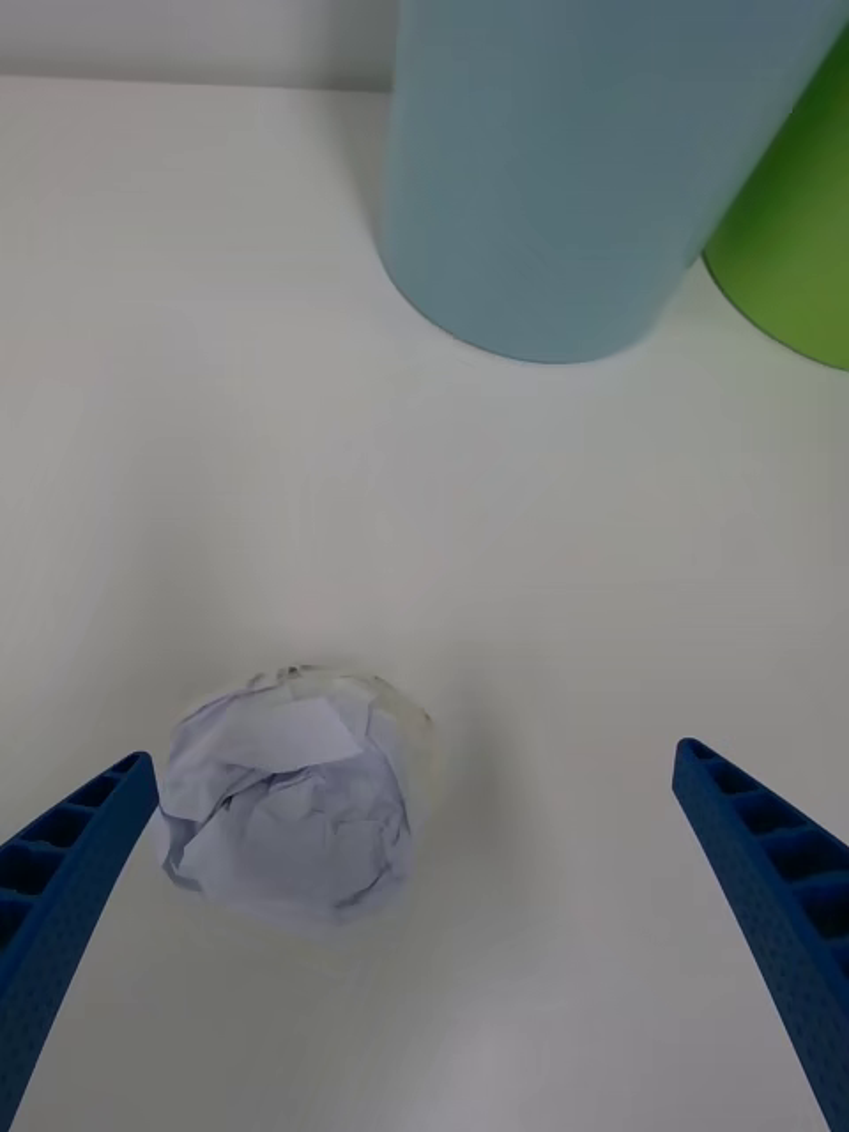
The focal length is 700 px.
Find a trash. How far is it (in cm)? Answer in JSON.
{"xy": [292, 814], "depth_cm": 15.5}
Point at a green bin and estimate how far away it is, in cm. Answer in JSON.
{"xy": [798, 230], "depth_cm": 31.4}
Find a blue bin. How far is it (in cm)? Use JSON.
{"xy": [566, 158], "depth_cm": 23.0}
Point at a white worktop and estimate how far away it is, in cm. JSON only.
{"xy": [531, 566], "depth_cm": 27.0}
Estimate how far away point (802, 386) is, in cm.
34.0
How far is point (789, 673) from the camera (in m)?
0.261
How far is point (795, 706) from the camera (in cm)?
25.4
